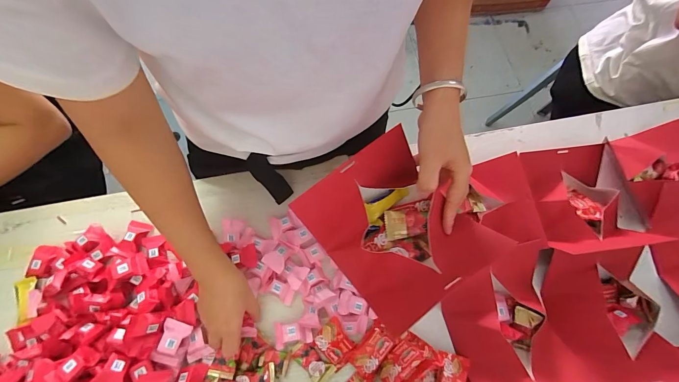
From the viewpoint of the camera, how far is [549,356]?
1.489 ft

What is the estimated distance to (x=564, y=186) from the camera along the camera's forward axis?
0.51 m

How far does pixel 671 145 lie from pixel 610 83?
318 millimetres

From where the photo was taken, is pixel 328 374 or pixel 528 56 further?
pixel 528 56

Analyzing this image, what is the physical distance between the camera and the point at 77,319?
42.7 centimetres

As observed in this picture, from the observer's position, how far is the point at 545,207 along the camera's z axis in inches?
19.89

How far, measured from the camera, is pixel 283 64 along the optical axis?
26.3cm

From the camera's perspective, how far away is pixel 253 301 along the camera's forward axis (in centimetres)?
43.8

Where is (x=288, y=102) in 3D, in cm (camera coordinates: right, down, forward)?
(-4.9, -8.6, 30.6)

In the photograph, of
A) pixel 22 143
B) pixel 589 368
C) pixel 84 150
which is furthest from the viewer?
pixel 84 150

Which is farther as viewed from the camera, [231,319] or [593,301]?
[593,301]

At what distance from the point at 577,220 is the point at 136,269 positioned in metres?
0.67

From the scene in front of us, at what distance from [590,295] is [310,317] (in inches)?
16.27

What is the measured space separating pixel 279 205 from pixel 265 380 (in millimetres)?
243

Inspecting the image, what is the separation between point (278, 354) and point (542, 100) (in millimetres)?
1544

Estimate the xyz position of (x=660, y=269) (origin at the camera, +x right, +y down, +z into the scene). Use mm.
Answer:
(542, 133, 536)

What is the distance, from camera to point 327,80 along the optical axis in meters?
0.29

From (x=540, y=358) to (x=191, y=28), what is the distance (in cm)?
57.9

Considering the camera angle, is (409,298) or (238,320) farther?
(238,320)

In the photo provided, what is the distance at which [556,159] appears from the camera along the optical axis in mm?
545

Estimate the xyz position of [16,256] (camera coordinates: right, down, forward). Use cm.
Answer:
(-47.9, 9.8, 47.1)

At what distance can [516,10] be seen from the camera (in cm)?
157.1

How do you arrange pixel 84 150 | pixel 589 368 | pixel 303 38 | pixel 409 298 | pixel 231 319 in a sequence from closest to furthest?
pixel 303 38
pixel 409 298
pixel 231 319
pixel 589 368
pixel 84 150
